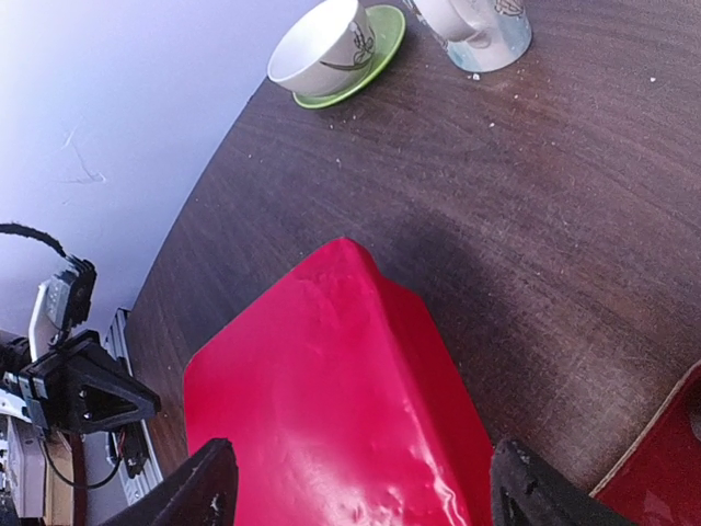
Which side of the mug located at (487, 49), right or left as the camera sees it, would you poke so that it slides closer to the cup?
Right

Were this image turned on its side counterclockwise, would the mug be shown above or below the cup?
Above

